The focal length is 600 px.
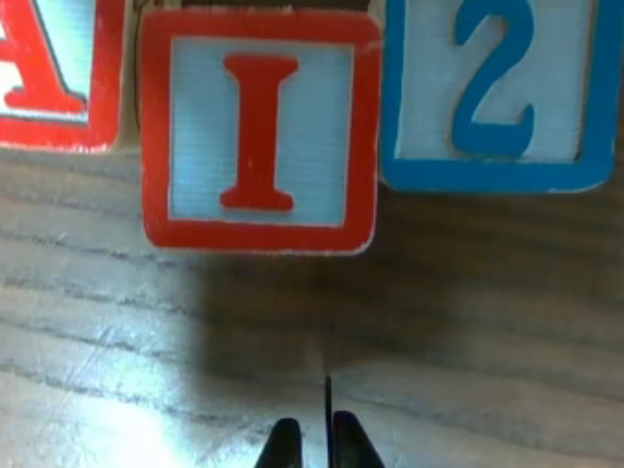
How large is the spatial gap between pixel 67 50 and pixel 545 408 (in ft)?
0.33

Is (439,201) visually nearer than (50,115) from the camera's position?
No

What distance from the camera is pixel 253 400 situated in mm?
113

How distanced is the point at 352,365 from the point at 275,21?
65mm

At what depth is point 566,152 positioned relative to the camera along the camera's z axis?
0.08 meters

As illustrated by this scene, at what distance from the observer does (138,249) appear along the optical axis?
0.11m

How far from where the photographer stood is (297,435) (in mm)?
85

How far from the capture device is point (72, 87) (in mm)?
75

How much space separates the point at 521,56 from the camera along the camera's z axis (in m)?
0.07

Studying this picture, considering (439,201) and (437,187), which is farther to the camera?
(439,201)

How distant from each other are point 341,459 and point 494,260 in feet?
0.17

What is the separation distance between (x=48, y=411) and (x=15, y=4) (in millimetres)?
76

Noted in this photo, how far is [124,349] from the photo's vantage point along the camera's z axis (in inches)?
4.39

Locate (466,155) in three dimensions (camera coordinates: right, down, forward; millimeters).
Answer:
(20, -10, 77)

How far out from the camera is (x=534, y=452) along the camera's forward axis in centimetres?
11.5

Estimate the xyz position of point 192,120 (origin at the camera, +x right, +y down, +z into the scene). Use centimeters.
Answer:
(-1.5, -1.4, 7.6)

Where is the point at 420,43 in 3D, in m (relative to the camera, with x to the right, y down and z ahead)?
(0.013, -0.024, 0.075)

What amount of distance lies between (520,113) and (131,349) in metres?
0.08

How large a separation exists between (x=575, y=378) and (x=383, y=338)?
0.04 meters

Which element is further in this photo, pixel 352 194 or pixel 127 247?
pixel 127 247

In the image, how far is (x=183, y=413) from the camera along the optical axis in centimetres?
11.3
